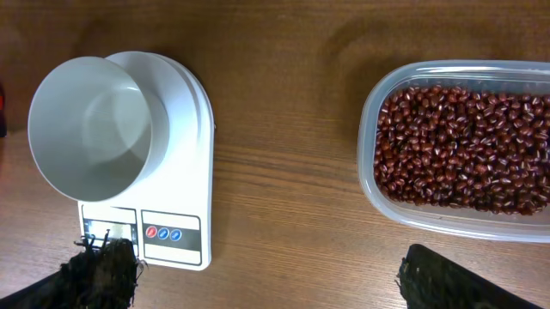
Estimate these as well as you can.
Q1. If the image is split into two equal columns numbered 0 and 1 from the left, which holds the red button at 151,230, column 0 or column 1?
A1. column 0

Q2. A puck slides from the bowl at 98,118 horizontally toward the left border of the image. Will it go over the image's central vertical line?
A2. no

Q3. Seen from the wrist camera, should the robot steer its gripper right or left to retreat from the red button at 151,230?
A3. right

